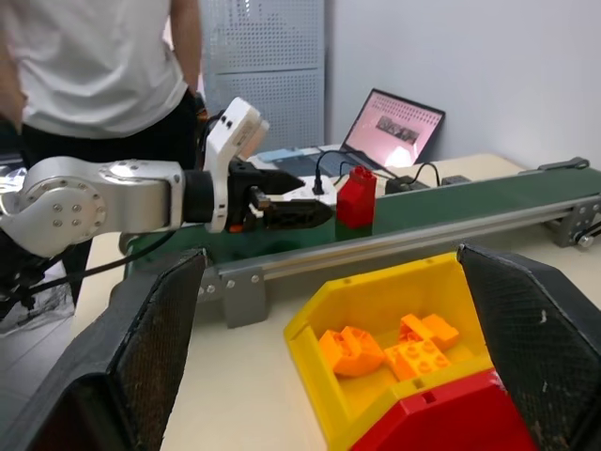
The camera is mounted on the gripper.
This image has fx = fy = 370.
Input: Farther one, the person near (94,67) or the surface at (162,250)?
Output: person near (94,67)
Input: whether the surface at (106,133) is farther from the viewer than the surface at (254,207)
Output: yep
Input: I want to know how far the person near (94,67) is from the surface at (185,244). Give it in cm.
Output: 62.2
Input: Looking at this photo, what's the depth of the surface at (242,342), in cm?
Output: 35.3
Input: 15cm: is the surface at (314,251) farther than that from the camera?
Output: yep
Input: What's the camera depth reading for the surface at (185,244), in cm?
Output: 37.0
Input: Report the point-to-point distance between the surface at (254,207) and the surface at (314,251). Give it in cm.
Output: 7.9
